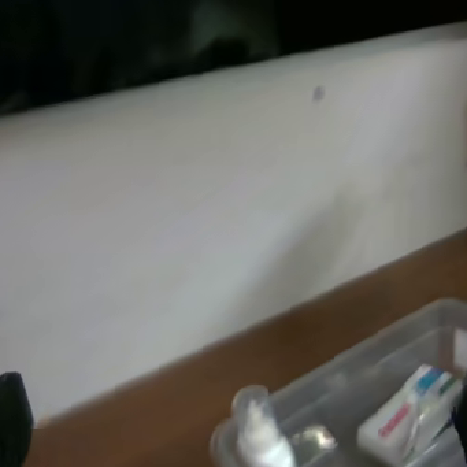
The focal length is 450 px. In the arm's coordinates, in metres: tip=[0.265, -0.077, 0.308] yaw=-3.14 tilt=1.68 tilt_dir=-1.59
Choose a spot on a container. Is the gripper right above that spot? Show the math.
Container: at (358, 359)
Where the gripper would land: below the picture
Error right in the picture ≈ 0.072 m
Error up in the picture ≈ 0.310 m
Picture right, in the arm's axes = (cos(yaw), sin(yaw)) = (cos(-3.14), sin(-3.14)) = (-1.000, -0.002)
Picture up, in the arm's axes = (-sin(yaw), cos(yaw)) = (0.002, -1.000)
Move = error right × picture right + error up × picture up = 0.072 × (-1.000, -0.002) + 0.310 × (0.002, -1.000) = (-0.071, -0.310) m
Target = tip + move = (0.265, -0.077) + (-0.071, -0.310) = (0.194, -0.387) m
Length of the move = √((-0.071)² + (-0.310)²) = 0.318 m
Lined up (within 0.02 m)? 0.318 ≥ 0.02, so no
